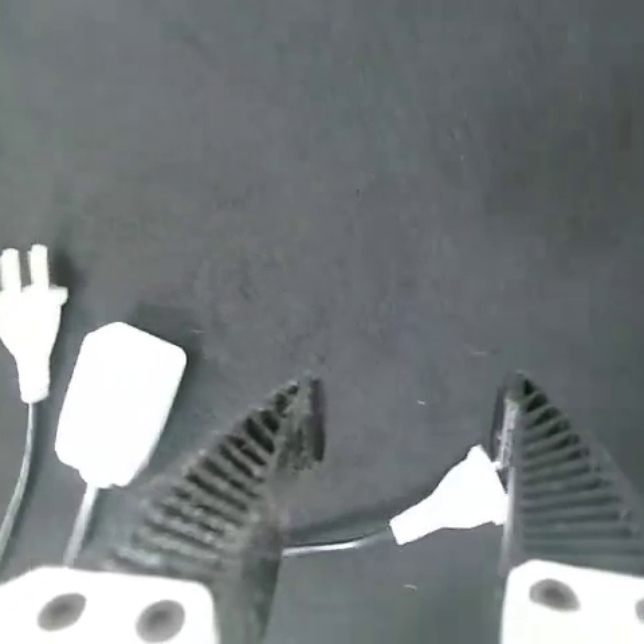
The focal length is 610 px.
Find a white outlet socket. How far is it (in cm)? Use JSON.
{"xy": [117, 400], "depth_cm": 19.9}
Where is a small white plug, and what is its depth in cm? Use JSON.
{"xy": [455, 499], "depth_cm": 21.4}
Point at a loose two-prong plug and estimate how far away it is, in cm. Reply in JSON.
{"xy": [26, 315], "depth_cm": 20.4}
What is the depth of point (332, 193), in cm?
20.8
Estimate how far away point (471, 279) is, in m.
0.208
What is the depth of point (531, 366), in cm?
20.9
